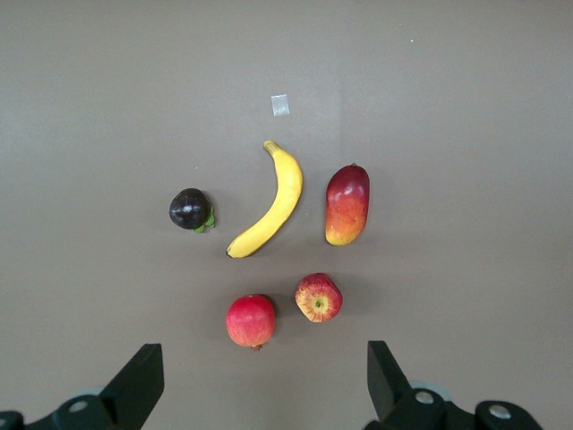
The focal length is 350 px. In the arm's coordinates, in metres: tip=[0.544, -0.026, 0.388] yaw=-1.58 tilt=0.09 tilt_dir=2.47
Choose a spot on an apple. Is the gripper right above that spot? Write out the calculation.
Apple: pixel (318, 297)
Where the gripper would land: (296, 219)
Offset right in the picture ≈ 0.033 m
Offset up in the picture ≈ -0.108 m
Picture right, in the arm's axes = (cos(yaw), sin(yaw)) = (cos(-1.58), sin(-1.58)) = (-0.009, -1.000)
Picture up, in the arm's axes = (-sin(yaw), cos(yaw)) = (1.000, -0.009)
Move = offset right × picture right + offset up × picture up = 0.033 × (-0.009, -1.000) + (-0.108) × (1.000, -0.009) = (-0.108, -0.032) m
Target = tip + move = (0.544, -0.026) + (-0.108, -0.032) = (0.436, -0.058) m
Length of the move = √((-0.108)² + (-0.032)²) = 0.113 m
Lined up (within 0.02 m)? 0.113 ≥ 0.02, so no
